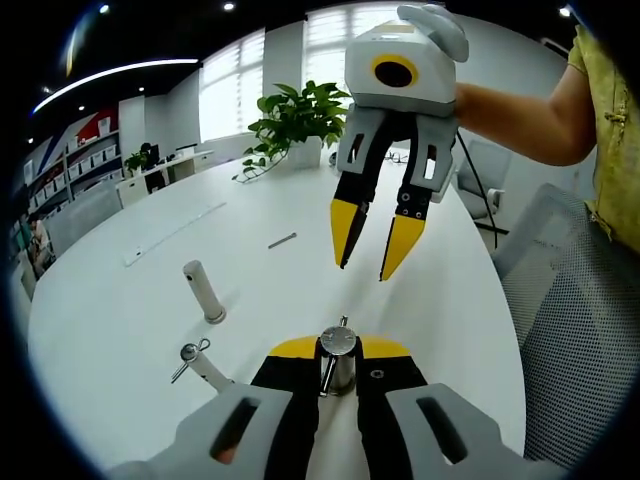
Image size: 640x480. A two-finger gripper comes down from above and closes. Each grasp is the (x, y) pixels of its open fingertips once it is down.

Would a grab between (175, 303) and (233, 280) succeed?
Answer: Yes

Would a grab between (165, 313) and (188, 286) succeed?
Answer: No

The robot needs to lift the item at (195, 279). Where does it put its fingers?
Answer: [[194, 313], [209, 273]]

